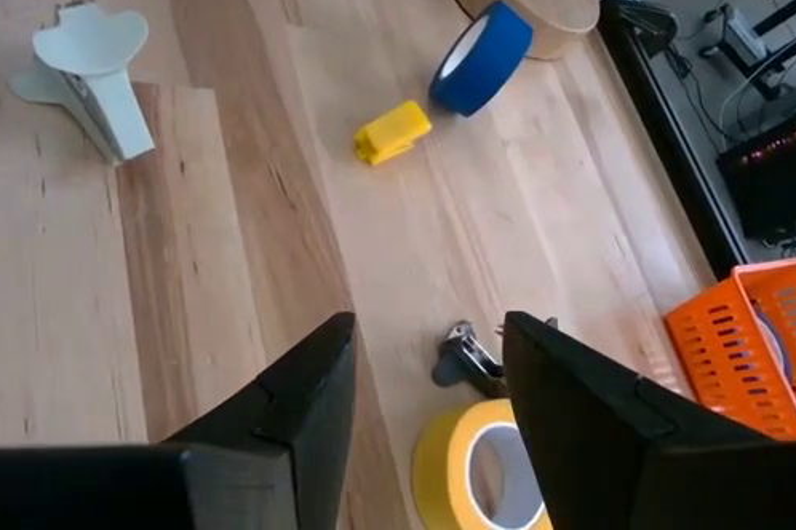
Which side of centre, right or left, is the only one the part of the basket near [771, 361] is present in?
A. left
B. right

B. right

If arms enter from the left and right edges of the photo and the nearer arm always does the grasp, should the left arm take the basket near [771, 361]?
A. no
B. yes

A. no

